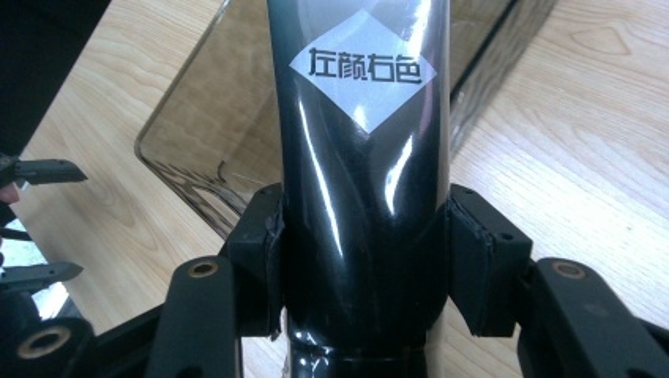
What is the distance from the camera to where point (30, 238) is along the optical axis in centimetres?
37.5

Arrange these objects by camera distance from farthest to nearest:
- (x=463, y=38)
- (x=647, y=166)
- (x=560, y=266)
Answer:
(x=463, y=38), (x=647, y=166), (x=560, y=266)

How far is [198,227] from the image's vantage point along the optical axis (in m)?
0.282

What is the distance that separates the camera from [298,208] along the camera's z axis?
0.079 metres

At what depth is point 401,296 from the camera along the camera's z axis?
0.075 meters

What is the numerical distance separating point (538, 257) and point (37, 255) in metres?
0.470

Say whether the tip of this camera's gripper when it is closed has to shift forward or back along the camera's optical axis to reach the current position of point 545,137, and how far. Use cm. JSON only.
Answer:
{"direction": "forward", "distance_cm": 8.3}

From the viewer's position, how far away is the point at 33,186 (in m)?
0.385

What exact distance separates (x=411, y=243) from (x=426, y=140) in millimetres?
23

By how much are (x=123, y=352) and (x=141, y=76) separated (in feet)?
1.178

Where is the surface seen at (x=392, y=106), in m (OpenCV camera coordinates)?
(0.012, -0.018, 0.074)

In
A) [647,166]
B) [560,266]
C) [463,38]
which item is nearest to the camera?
[560,266]

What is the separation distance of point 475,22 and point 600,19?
67 millimetres

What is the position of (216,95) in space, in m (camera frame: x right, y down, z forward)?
(-0.083, -0.066, 0.242)

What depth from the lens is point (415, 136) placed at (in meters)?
0.075

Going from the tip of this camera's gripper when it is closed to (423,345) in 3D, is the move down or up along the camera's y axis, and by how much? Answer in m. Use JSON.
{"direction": "down", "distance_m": 0.029}

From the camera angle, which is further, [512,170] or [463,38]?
[463,38]

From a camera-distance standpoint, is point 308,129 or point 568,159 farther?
point 568,159

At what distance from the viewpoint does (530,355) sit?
65 millimetres

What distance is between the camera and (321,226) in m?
0.076

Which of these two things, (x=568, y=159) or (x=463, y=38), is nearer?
(x=568, y=159)

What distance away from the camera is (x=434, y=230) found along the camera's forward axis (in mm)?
79

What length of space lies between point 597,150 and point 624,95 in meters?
0.033

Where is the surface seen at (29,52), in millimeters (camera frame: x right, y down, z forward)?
(-797, -356, 892)

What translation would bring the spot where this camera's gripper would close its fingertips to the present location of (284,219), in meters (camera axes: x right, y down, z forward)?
(-0.021, 0.001, -0.030)

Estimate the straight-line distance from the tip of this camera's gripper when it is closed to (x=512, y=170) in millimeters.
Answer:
130

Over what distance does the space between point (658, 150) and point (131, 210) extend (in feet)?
1.258
